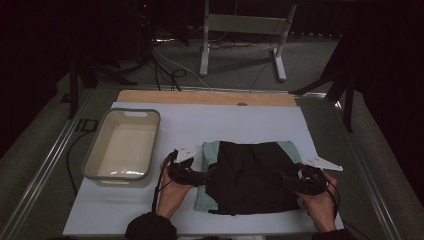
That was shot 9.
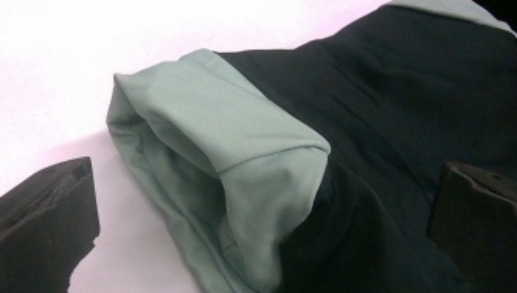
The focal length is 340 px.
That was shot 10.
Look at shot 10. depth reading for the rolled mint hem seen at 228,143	12.0 centimeters
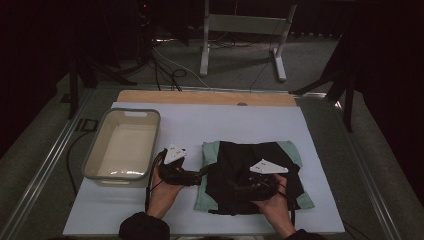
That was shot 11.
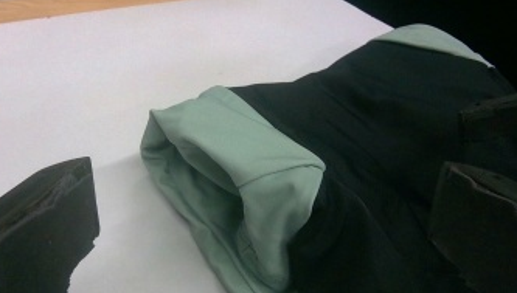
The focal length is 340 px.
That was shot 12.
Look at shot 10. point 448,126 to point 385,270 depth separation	11.4 centimeters
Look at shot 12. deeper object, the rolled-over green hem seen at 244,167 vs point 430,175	point 430,175
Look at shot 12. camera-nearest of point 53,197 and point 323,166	point 53,197
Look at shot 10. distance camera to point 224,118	12.9 centimeters
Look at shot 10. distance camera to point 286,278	13.3 centimeters
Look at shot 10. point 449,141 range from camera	23.4 centimeters
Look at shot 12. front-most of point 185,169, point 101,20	point 185,169
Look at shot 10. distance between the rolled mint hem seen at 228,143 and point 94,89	13.2 centimeters
